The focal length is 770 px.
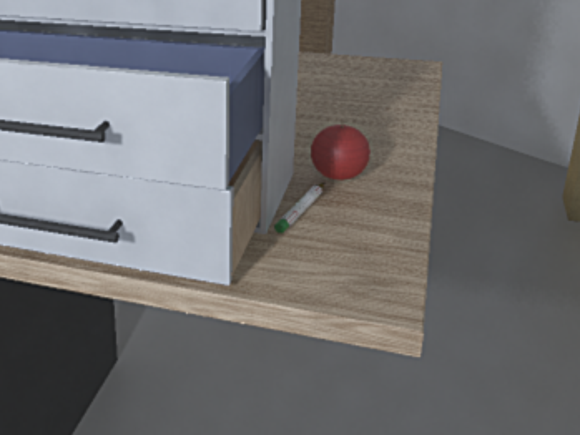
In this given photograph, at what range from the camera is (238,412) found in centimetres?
191.7

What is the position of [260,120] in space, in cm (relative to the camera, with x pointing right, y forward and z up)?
(-3.3, 84.3, 10.6)

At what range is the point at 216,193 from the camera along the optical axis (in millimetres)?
742

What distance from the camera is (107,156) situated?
726 mm

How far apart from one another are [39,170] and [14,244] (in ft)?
0.35

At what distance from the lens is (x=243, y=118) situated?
2.498 feet

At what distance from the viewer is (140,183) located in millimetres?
753

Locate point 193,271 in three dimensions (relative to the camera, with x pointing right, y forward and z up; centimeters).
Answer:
(-9.9, 79.0, -5.6)

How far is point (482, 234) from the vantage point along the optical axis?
2.75 metres

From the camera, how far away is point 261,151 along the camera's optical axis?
87.5 cm

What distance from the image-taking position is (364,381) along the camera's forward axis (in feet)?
6.75

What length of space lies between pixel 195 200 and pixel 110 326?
4.233 ft
